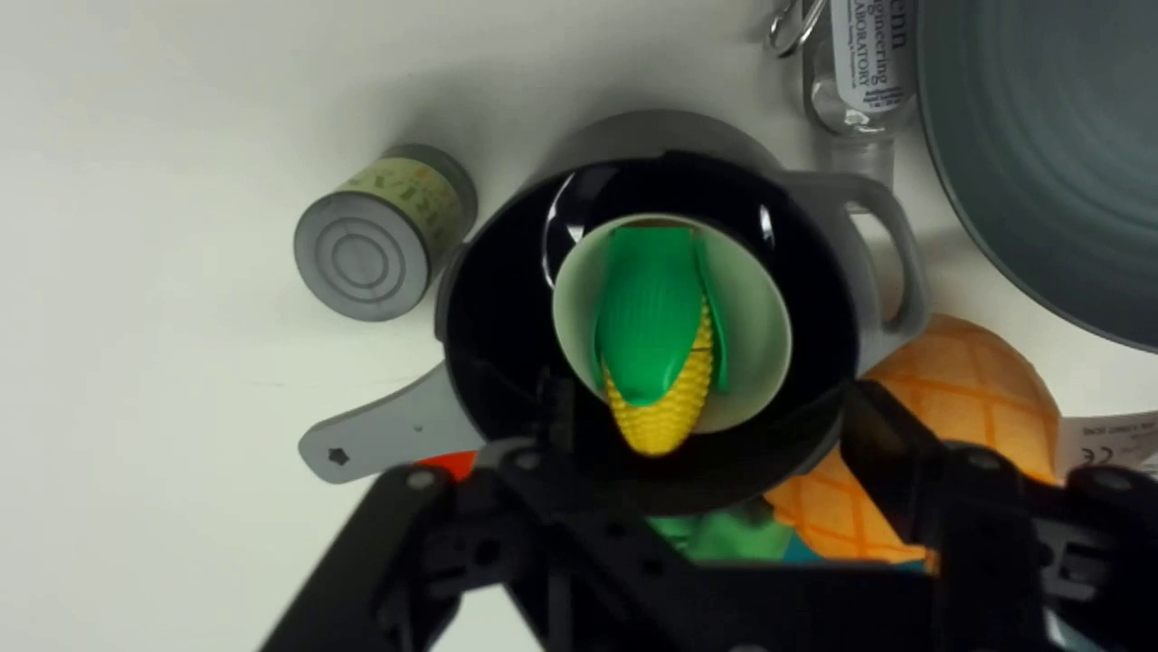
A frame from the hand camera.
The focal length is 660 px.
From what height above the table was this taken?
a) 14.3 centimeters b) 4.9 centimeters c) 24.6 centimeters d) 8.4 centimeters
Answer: c) 24.6 centimeters
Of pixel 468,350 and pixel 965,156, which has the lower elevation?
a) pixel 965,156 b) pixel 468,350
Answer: a) pixel 965,156
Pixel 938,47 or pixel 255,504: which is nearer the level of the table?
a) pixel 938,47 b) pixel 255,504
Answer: b) pixel 255,504
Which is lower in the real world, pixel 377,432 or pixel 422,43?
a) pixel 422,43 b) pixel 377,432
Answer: a) pixel 422,43
